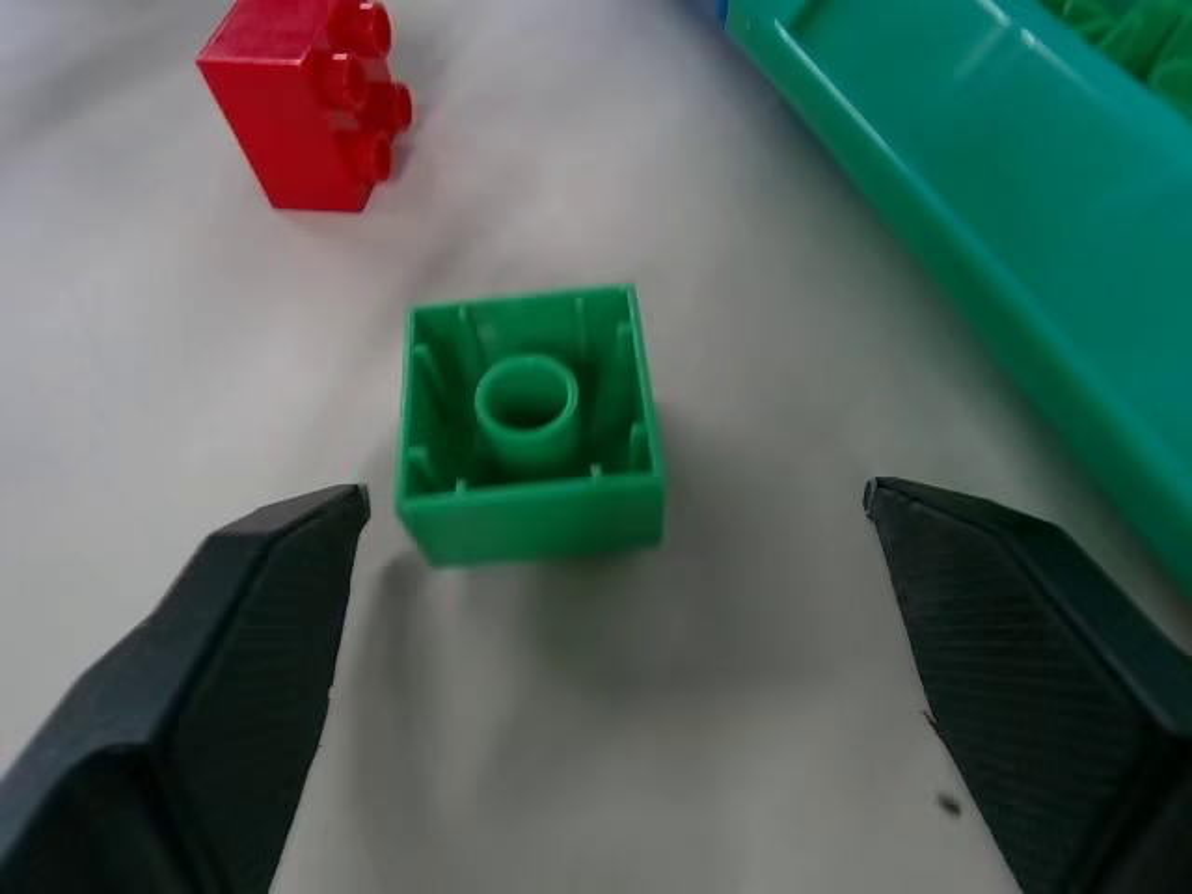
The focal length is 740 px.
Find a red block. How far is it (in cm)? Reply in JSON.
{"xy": [295, 73], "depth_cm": 12.4}
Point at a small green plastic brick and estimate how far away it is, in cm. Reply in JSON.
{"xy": [528, 447], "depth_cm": 9.8}
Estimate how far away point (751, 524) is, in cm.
10.8
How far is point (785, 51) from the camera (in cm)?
12.2
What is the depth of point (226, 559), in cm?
7.0
